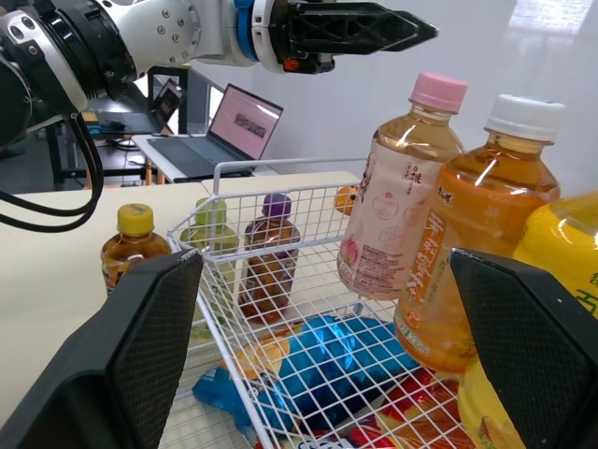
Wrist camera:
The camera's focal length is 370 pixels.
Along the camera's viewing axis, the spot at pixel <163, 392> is 7.3 centimeters out.
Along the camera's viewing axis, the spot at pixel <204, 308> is 19.8 centimeters out.
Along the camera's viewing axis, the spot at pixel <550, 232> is 14.0 centimeters out.
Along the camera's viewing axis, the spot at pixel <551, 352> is 6.4 centimeters out.
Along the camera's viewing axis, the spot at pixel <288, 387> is 26.5 centimeters out.
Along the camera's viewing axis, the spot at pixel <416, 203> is 22.8 centimeters out.
